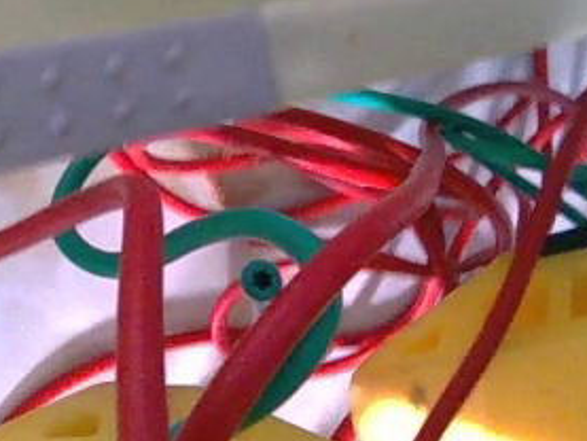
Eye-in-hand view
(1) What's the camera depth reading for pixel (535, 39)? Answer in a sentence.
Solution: I'd say 4.1 inches.
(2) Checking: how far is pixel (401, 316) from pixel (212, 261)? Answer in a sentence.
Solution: My estimate is 1.9 inches.
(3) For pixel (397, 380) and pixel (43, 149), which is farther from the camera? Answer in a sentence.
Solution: Pixel (397, 380), it's more distant.
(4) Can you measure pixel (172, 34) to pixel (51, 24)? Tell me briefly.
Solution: Close to 3.3 inches.
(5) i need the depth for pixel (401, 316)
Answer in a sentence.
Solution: It's roughly 7.8 inches from the lens.
